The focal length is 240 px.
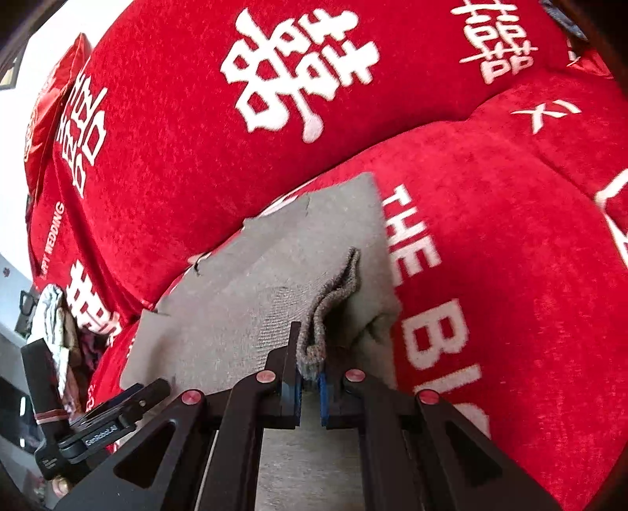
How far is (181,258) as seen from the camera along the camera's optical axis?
40.7cm

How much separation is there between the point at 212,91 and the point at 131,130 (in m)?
0.156

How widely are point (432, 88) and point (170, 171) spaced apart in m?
0.381

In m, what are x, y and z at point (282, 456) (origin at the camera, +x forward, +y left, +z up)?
(0.103, 0.014, -0.104)

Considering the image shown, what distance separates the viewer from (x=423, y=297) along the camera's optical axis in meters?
0.124

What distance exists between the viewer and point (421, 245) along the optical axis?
0.480 ft

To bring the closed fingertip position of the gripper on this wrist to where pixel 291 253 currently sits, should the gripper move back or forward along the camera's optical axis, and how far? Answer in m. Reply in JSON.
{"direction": "forward", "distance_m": 0.083}

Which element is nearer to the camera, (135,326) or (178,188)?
(178,188)

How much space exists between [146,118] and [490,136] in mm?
455

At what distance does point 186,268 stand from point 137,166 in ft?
0.730

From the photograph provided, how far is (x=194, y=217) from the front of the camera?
33.8 centimetres

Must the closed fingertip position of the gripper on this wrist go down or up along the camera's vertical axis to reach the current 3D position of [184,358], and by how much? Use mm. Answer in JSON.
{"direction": "down", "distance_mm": 62}

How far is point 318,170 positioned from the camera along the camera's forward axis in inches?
12.38

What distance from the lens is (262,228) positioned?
29.2 cm

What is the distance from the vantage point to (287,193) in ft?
1.120

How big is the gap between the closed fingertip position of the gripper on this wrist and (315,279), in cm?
5.0

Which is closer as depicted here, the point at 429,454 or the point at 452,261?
the point at 429,454

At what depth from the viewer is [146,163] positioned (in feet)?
0.916

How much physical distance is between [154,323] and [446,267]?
0.417m

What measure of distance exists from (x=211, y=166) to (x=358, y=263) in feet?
0.823

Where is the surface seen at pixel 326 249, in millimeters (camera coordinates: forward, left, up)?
(184, -14, 15)

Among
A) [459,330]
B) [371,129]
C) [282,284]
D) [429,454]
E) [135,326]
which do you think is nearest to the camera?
[429,454]

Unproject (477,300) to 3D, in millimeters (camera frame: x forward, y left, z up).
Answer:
(102, -88, -17)

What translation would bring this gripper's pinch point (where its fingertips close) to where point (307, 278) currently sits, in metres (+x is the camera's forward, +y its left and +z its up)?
(0.048, 0.001, 0.029)

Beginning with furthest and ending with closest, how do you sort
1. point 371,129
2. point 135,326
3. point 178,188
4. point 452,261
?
point 135,326 → point 178,188 → point 371,129 → point 452,261

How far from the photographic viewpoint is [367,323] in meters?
0.118
